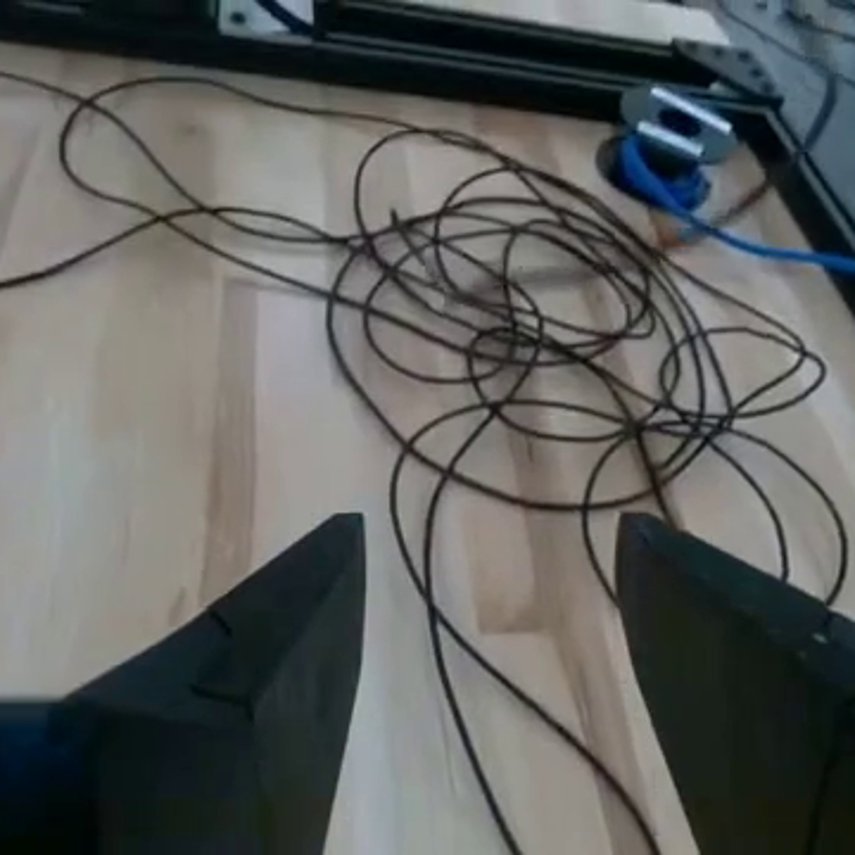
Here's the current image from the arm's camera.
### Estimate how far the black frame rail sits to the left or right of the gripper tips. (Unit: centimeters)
2.7 cm left

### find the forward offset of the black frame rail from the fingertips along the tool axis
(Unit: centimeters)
38.5 cm

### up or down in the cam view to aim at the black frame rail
up

